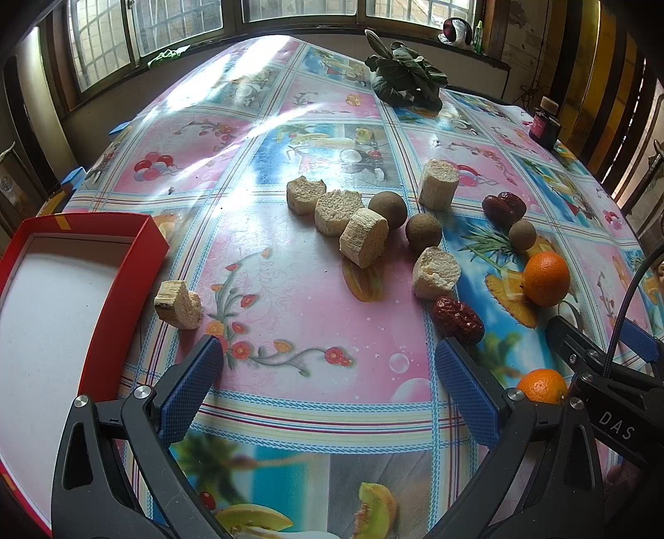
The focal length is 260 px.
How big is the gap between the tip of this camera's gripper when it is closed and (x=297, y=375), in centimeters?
3.0

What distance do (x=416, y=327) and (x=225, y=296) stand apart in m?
0.10

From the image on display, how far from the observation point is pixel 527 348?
0.11m

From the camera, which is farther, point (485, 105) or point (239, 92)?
point (485, 105)

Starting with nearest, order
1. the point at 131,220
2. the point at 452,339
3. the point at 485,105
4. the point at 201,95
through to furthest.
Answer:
1. the point at 452,339
2. the point at 131,220
3. the point at 201,95
4. the point at 485,105

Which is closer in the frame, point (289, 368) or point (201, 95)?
point (289, 368)

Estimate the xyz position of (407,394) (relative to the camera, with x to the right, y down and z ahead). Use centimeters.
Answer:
(3.5, 5.5, 10.1)

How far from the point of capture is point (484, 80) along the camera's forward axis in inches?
33.29

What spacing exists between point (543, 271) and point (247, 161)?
241 mm

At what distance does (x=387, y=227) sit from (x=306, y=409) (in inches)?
3.93

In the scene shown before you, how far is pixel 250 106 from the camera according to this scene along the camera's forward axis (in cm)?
25.8

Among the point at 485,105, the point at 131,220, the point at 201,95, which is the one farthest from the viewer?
the point at 485,105

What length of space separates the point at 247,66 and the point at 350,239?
1.180 feet

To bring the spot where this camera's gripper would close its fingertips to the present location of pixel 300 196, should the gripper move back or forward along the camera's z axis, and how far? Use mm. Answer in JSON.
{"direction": "forward", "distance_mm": 25}

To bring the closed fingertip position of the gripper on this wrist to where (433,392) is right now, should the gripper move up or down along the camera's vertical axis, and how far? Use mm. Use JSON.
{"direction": "down", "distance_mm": 21}

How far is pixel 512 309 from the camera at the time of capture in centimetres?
12.4

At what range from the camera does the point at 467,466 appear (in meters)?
0.08

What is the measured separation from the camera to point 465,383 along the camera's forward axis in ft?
0.26

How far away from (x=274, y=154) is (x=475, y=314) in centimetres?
20.2

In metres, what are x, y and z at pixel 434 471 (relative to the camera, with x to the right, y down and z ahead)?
(0.046, 0.087, 0.078)

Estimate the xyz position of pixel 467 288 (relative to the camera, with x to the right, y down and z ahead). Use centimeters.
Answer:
(8.0, 1.0, 13.3)

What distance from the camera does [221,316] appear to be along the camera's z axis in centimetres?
12.3

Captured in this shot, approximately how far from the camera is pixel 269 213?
16.5 cm

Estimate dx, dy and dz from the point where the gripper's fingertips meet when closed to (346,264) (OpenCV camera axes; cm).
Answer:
(1.0, -3.8, 1.1)

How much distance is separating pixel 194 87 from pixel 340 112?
0.690ft

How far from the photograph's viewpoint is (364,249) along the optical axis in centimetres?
12.6

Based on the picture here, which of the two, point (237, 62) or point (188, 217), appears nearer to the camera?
point (188, 217)
